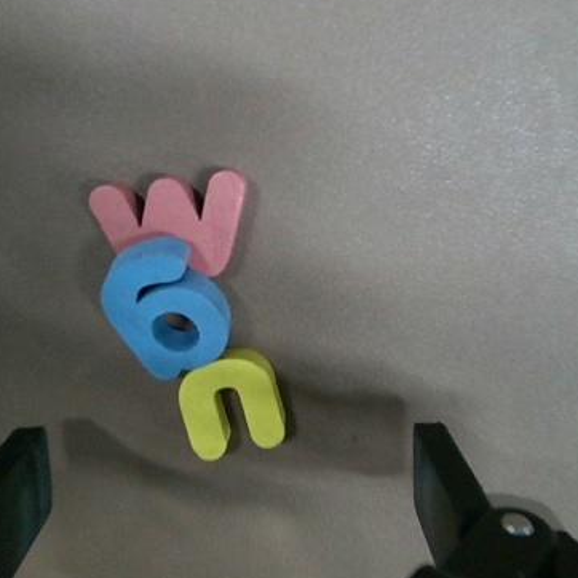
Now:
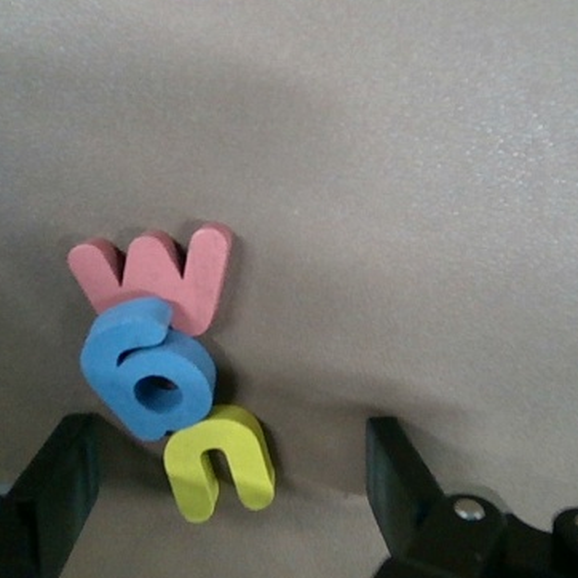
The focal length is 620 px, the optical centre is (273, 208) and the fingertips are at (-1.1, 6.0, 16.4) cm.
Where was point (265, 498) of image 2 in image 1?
[276, 437]
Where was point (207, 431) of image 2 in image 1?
[222, 370]
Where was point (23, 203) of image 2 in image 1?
[45, 147]
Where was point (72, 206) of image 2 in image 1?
[92, 152]
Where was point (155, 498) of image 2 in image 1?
[166, 454]
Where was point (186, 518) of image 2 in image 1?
[199, 457]
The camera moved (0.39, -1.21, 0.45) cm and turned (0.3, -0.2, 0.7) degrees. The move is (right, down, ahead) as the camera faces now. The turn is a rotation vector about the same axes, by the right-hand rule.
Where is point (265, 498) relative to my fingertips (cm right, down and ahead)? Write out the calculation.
Same point in image 1: (276, 437)
Lens distortion: small
Without the rotation = (276, 437) rotated by (-0.3, 0.2, -0.7) degrees = (281, 441)
Parallax in y = 441 - 498 = -57 px
Pixels from centre = 441 - 208 = 233 px
Depth = (focal length * move down - pixels from centre * move ahead) / parallax = (620 * (-1.21) - 233 * 0.45) / (-57) = (-750.2 - 104.85) / (-57) = -855.05 / (-57) = 15.0 cm
Right of the camera = (x - centre x) * depth / focal length = (265 - 273) * 15.0 / 620 = -0.2 cm
Down from the camera = (y - centre y) * depth / focal length = (498 - 208) * 15.0 / 620 = 7.0 cm
Offset = (right, down, depth) - fingertips = (-0.2, 7.0, 15.0) - (-1.1, 6.0, 16.4) = (0.9, 1.0, -1.4) cm
Would closing now pinch that exact spot? yes
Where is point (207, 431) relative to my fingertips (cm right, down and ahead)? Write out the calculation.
Same point in image 1: (222, 370)
Lens distortion: small
Without the rotation = (222, 370) rotated by (-0.3, 0.2, -0.7) degrees = (226, 374)
Parallax in y = 374 - 431 = -57 px
Pixels from centre = 374 - 208 = 166 px
Depth = (focal length * move down - pixels from centre * move ahead) / parallax = (620 * (-1.21) - 166 * 0.45) / (-57) = (-750.2 - 74.7) / (-57) = -824.9 / (-57) = 14.5 cm
Right of the camera = (x - centre x) * depth / focal length = (207 - 273) * 14.5 / 620 = -1.5 cm
Down from the camera = (y - centre y) * depth / focal length = (431 - 208) * 14.5 / 620 = 5.2 cm
Offset = (right, down, depth) - fingertips = (-1.5, 5.2, 14.5) - (-1.1, 6.0, 16.4) = (-0.4, -0.8, -1.9) cm
Would closing now pinch that exact spot? yes
